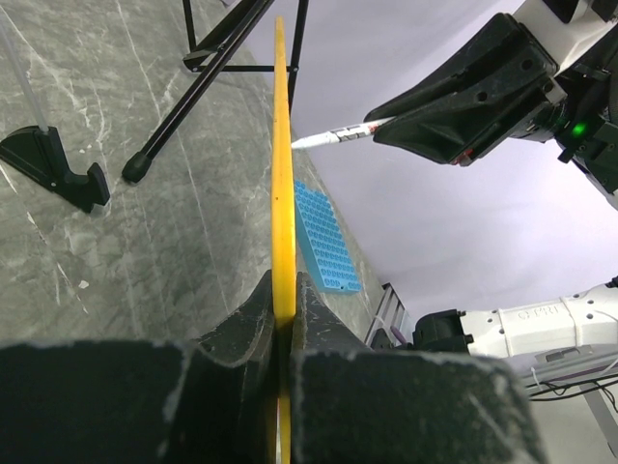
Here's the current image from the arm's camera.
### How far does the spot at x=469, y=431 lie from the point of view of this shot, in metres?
0.03 m.

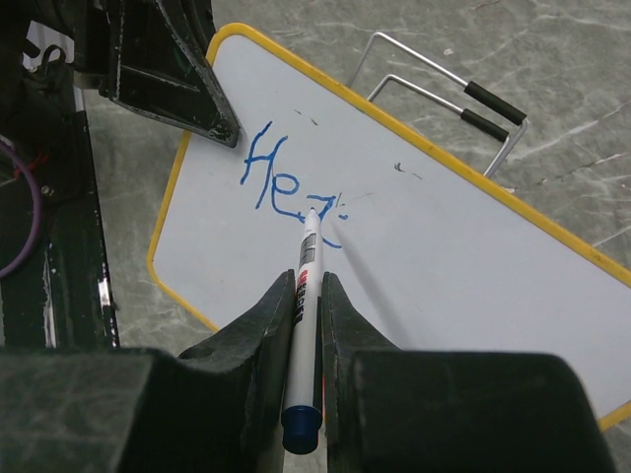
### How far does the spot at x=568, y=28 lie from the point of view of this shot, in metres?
0.43 m.

